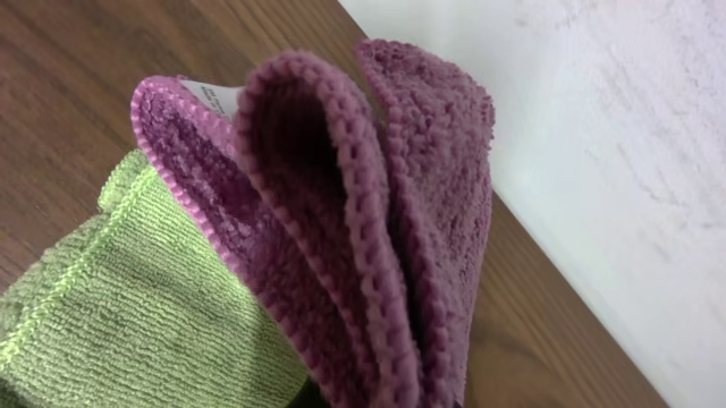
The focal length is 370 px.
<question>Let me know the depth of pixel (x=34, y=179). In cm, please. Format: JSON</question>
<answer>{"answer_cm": 15.7}</answer>
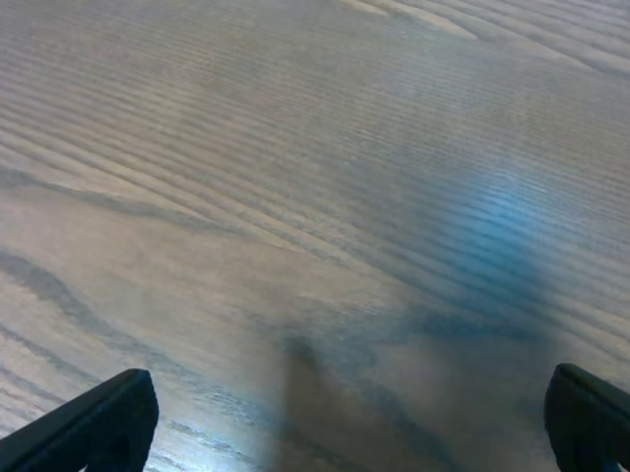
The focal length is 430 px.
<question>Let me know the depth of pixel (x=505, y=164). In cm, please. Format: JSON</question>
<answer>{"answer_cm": 22.5}</answer>
